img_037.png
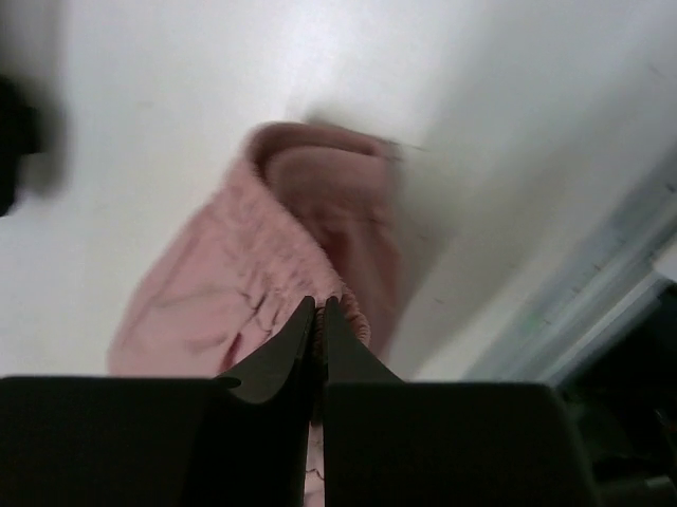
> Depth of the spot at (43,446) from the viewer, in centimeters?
3.0
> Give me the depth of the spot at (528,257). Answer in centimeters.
26.1
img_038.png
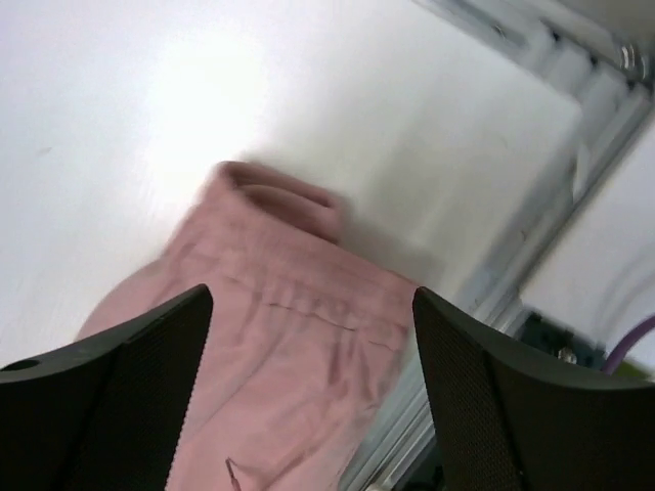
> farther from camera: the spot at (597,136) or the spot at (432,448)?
spot at (432,448)
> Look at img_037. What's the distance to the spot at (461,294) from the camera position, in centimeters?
28.5
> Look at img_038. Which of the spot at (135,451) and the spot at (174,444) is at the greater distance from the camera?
spot at (174,444)
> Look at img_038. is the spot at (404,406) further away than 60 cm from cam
no
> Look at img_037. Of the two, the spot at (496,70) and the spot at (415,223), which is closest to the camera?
spot at (496,70)
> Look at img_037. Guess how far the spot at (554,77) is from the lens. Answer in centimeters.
21.5
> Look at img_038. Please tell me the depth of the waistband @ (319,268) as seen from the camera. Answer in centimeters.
24.0
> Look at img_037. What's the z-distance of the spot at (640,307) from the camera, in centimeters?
25.7
